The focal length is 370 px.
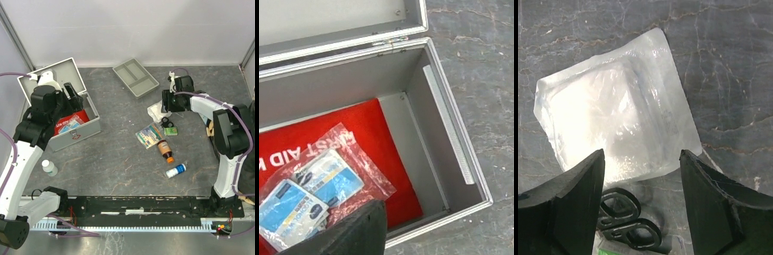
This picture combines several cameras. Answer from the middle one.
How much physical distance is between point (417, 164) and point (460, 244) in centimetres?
10.1

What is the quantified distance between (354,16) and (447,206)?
0.214 m

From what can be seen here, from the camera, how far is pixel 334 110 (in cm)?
42.7

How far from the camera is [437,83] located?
33.3cm

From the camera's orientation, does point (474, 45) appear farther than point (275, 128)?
Yes

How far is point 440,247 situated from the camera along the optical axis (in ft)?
1.311

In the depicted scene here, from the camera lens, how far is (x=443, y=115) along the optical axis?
0.328 metres

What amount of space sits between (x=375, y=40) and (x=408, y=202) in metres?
0.170

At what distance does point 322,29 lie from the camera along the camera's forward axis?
34.9 centimetres

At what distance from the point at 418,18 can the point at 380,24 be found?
0.037 metres

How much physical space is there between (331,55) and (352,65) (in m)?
0.019

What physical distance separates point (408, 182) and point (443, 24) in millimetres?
210

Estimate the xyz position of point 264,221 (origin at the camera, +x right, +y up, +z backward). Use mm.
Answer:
(-106, -85, -359)

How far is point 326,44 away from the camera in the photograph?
1.050 feet

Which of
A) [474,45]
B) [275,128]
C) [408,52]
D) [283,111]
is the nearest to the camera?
[408,52]

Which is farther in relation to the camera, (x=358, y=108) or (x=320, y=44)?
(x=358, y=108)

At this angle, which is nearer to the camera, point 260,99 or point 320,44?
point 320,44

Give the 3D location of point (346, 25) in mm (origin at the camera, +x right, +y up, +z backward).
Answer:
(-32, 89, -353)

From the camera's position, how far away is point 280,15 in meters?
0.336

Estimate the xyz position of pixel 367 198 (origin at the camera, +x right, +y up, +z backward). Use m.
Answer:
(-0.017, -0.072, -0.386)

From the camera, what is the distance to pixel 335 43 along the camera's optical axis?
0.321 meters

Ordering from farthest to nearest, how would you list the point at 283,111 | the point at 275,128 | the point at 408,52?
the point at 275,128 > the point at 283,111 > the point at 408,52

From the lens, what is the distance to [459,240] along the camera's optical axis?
0.404 metres
